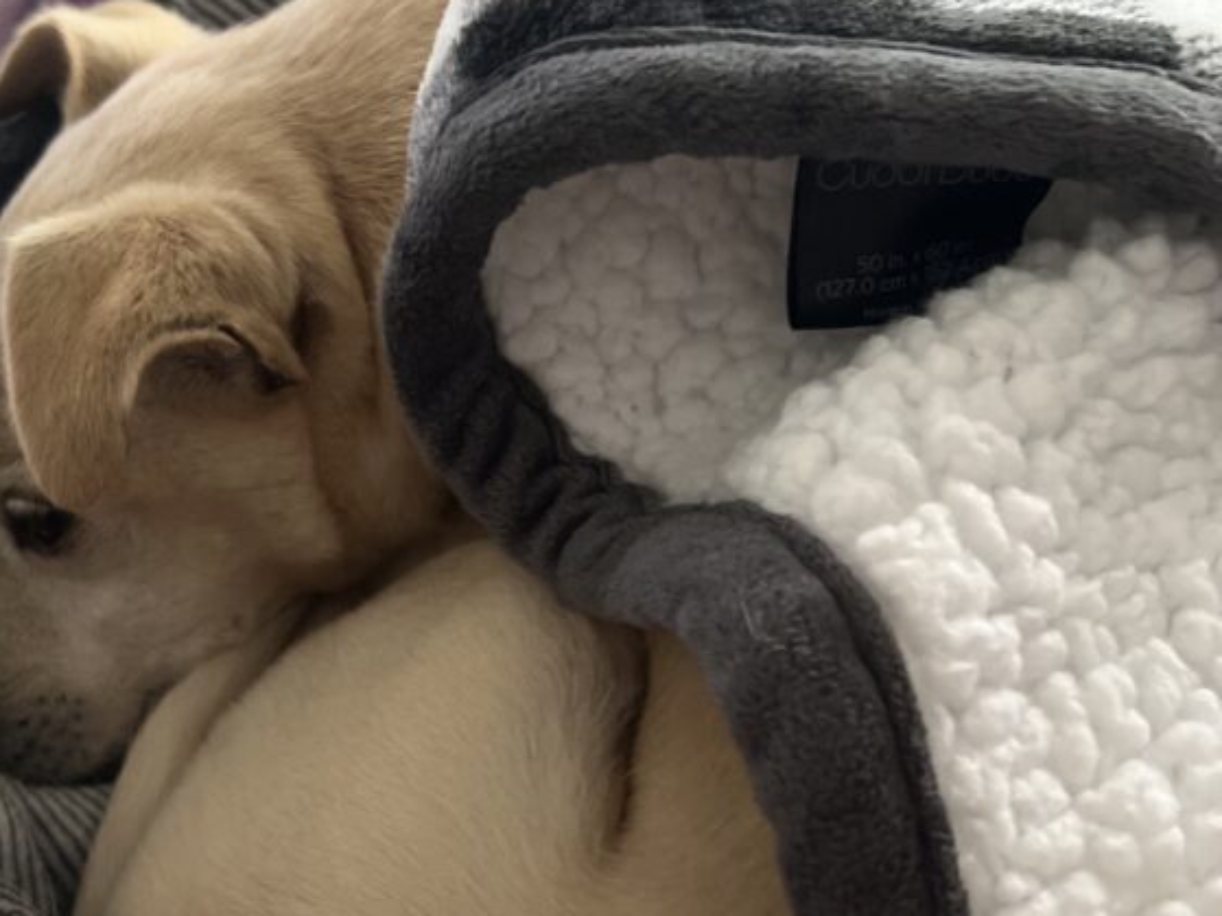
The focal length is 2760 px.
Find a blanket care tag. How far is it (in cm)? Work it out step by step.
Pixel: (897, 235)
Endpoints: (785, 274), (1048, 189)
Span in the image = √((1048 - 785)² + (274 - 189)²) = 276 px
Physical span ≈ 4.5 cm
Depth = focal length × physical span / span in the image = 2760 × 4.5 / 276 = 45.0 cm
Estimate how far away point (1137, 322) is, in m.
0.431
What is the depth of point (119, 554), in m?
0.592
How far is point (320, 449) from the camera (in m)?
0.565
